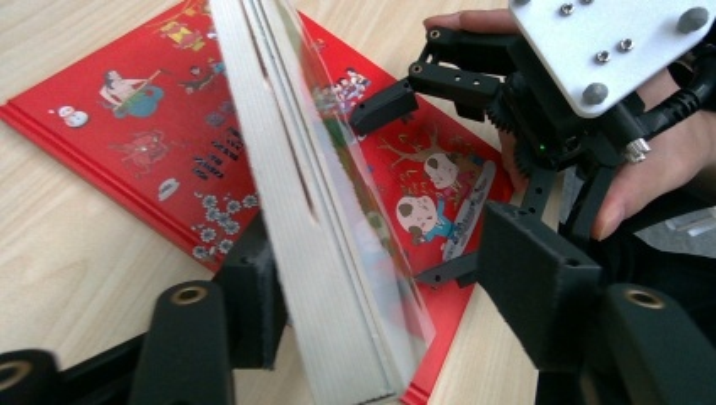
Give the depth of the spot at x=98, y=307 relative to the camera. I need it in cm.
About 15.9 cm.
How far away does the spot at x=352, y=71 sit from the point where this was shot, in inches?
About 9.8 in.
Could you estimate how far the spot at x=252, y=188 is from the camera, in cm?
About 19.2 cm.
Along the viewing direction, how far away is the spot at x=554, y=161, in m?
About 0.174 m.
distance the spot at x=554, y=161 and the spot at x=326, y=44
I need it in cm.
About 16.5 cm.
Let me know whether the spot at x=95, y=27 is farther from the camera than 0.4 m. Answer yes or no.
No.
